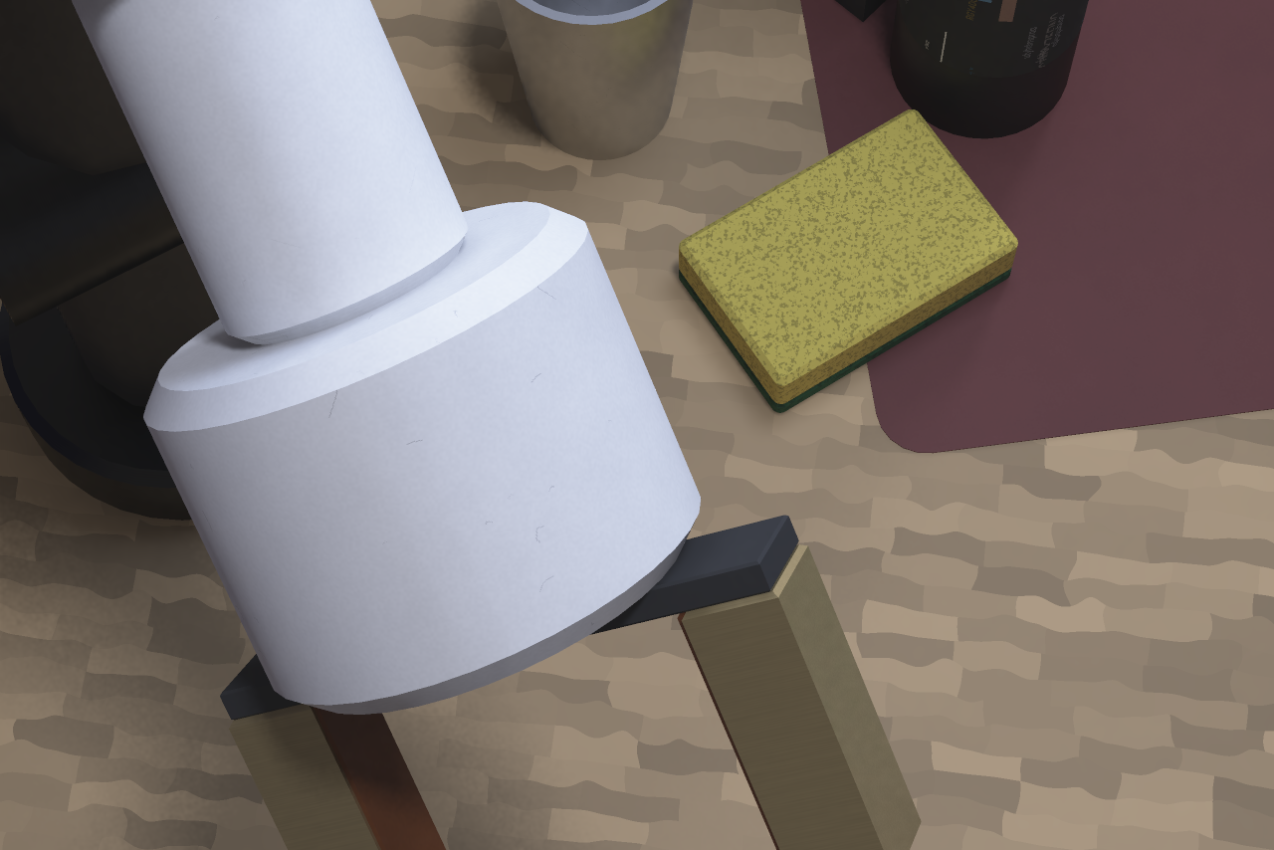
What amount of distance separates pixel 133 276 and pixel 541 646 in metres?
0.336

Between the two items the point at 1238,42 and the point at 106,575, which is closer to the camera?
the point at 106,575

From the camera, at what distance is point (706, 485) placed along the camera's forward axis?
2.874 feet

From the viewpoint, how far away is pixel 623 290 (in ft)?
2.962

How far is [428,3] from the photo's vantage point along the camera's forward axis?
0.946 m

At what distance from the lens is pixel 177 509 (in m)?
0.860

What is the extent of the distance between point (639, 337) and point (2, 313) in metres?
0.200

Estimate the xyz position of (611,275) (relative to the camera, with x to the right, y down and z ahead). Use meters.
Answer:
(-0.008, -0.048, 0.905)

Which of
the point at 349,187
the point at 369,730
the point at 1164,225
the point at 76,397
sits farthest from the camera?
the point at 1164,225

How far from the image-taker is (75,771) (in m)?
0.842

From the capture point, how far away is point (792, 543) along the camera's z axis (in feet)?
1.590

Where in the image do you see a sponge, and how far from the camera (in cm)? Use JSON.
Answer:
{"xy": [846, 260], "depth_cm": 87.9}

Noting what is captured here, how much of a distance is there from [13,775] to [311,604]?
0.409 m

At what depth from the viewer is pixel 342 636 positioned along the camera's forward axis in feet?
1.518

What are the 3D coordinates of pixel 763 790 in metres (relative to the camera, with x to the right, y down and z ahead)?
(0.022, 0.064, 0.487)

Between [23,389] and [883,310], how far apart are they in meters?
0.266

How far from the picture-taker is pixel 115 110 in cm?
67.6

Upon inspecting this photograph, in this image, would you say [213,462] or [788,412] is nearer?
[213,462]
